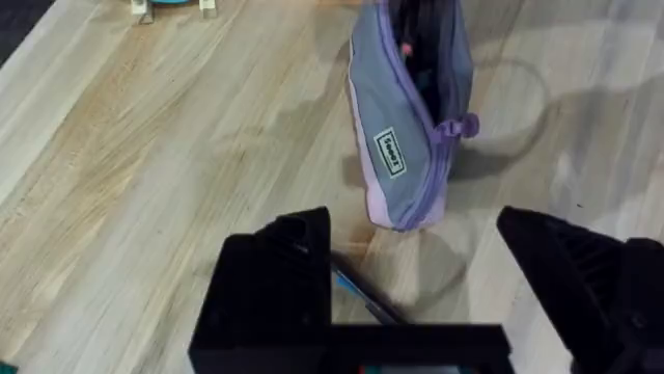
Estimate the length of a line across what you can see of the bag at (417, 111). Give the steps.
Real span ≈ 9.7 cm
Edge pixels: (355, 118), (467, 106)
Apparent span = √((467 − 355)² + (118 − 106)²) = 113 px
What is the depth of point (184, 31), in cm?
39.7
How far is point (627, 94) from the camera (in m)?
0.400
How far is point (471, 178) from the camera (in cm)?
37.0
